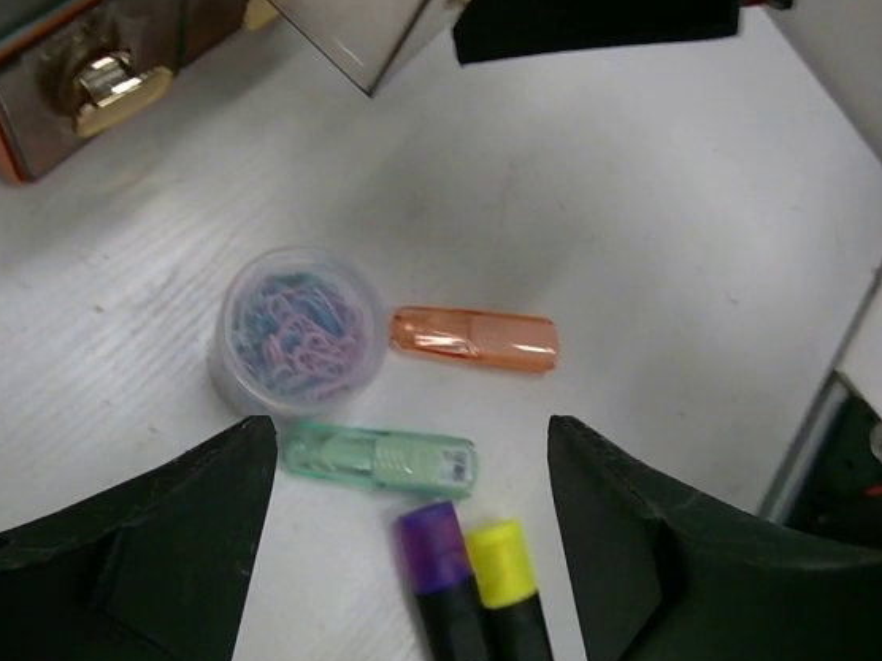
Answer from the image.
> The direction from the drawer at x=103, y=65 to the orange marker at x=495, y=340 in the image: down or up?
Down.
> Should the gripper translate right or left in the image frame to increase separation from the drawer at x=103, y=65?
Right.
> Which lateral side of the fingertips, as seen in the photo, is the orange marker at x=495, y=340 on?
Right.
> Which way does the green marker at x=403, y=462 have to go in the picture to reach the drawer at x=103, y=65? Up or down?
Up.
> For the green marker at x=403, y=462, the stationary target, which direction must the drawer at x=103, y=65 be moved horizontally in the image?
Right.
